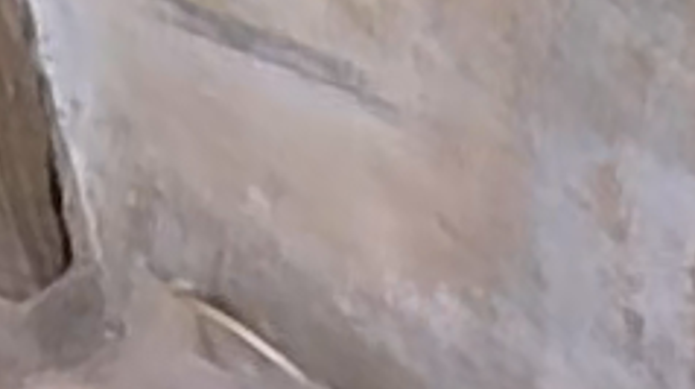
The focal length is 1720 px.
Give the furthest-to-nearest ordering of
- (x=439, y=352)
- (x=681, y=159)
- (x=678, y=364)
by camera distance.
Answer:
(x=439, y=352) → (x=678, y=364) → (x=681, y=159)

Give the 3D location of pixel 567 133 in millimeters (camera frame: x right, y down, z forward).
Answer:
(112, -31, 866)

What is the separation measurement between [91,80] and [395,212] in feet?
0.815

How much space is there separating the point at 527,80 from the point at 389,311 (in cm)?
23.4

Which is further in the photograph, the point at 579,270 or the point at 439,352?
the point at 439,352

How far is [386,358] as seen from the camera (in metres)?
1.083

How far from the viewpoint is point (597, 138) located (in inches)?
33.66

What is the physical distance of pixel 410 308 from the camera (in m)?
1.031

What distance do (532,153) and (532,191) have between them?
1.02 inches

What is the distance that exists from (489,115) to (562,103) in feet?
0.166

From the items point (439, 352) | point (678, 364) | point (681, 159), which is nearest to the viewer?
point (681, 159)

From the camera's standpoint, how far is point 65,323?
4.067 feet

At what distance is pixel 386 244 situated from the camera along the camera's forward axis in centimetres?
101.4

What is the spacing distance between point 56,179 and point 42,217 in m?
0.028

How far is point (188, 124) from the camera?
1.082 meters

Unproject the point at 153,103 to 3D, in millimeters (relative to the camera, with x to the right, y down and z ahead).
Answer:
(-122, -57, 1099)

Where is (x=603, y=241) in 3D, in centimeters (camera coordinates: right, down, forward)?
(13.4, 2.4, 89.1)

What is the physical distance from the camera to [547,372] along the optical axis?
0.980m

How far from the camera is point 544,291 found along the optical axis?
3.086 feet

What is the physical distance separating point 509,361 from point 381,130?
6.22 inches

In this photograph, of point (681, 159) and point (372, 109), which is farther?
point (372, 109)

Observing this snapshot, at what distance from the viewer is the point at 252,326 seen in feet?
3.752

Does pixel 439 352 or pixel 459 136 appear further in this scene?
pixel 439 352
